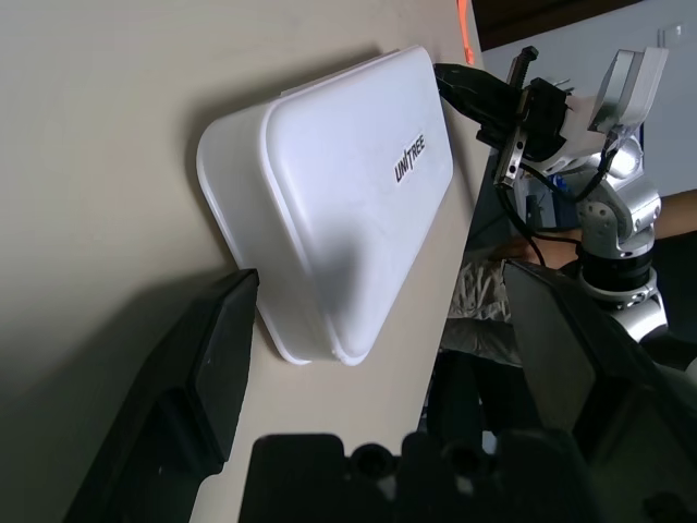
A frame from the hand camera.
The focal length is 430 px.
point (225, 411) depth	93 millimetres
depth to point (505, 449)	64 millimetres
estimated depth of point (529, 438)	66 millimetres
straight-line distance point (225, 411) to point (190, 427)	12 millimetres
